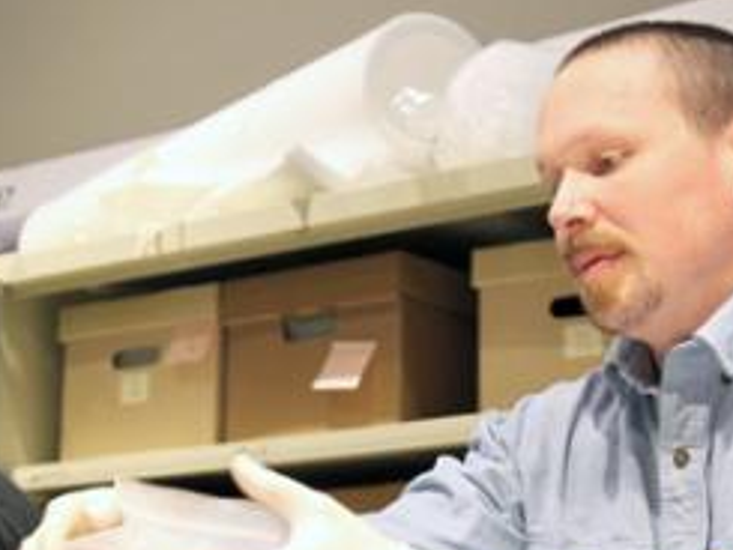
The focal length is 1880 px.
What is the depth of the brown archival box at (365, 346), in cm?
253.7
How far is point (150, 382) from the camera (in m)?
2.725
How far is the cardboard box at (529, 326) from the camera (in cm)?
236.7
